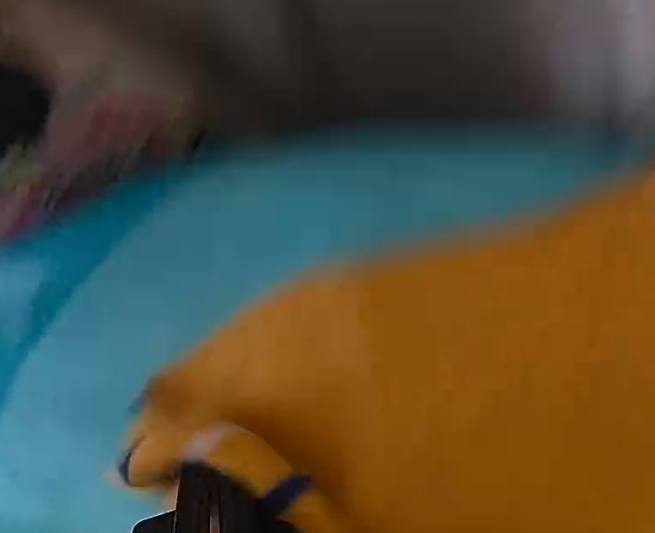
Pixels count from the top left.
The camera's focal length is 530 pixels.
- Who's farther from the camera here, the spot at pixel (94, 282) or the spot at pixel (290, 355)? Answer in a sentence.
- I think the spot at pixel (94, 282).
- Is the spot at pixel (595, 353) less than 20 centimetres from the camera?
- Yes
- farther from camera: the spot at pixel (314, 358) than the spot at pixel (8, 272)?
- No
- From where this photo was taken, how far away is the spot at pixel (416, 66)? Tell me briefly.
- Somewhere near 15.6 centimetres.
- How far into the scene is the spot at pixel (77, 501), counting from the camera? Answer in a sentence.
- I'd say 13.8 centimetres.
